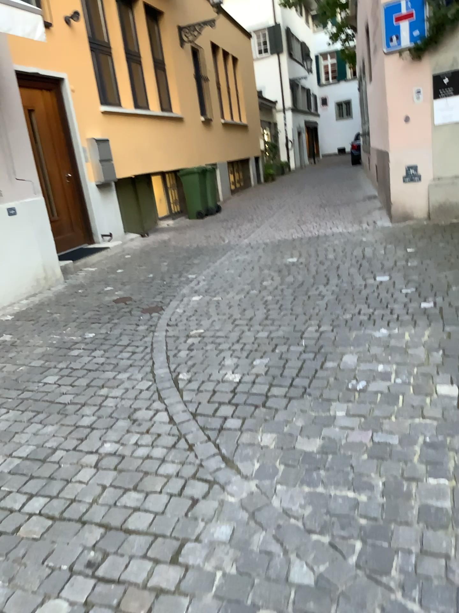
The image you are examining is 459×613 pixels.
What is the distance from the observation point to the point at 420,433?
7.41ft

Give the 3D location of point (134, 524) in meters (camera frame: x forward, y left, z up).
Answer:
(1.94, 0.36, -0.86)

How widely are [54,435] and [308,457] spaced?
4.32ft

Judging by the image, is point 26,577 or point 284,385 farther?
point 284,385

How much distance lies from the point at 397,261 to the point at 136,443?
3.32 metres

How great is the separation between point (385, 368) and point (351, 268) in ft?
7.09

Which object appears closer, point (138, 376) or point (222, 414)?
point (222, 414)

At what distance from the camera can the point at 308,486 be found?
2.04 metres

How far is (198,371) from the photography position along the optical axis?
3213 mm

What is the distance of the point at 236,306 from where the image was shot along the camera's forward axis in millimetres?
4309

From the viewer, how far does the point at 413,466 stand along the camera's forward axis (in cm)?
206

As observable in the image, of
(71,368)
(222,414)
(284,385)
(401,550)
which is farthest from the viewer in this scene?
(71,368)

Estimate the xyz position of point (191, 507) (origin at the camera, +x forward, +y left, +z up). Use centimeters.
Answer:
(201, 15, -82)

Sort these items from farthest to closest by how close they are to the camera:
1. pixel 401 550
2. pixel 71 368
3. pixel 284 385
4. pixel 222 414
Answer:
pixel 71 368, pixel 284 385, pixel 222 414, pixel 401 550

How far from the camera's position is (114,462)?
236cm

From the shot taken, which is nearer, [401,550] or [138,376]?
[401,550]

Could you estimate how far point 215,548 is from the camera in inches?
70.2

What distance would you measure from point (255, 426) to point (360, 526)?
816 mm

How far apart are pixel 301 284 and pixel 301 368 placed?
1.71 meters

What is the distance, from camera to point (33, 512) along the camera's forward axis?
2.07 m

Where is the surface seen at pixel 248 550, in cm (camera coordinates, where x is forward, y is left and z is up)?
(176, -7, -87)

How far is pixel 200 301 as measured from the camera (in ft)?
15.0

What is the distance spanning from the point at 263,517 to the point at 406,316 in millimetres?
2097
